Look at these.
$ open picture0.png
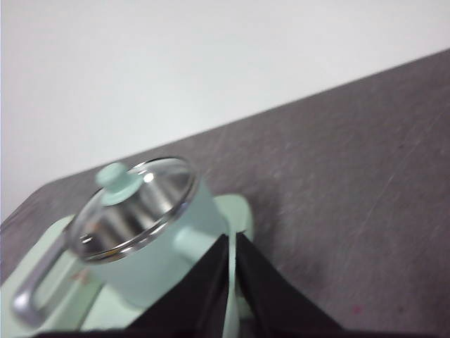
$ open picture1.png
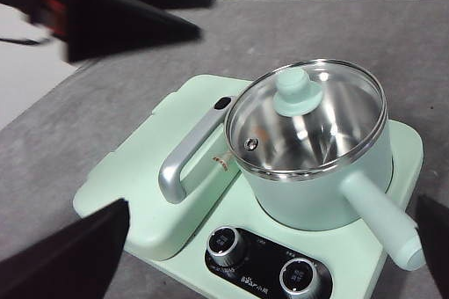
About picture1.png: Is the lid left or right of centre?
right
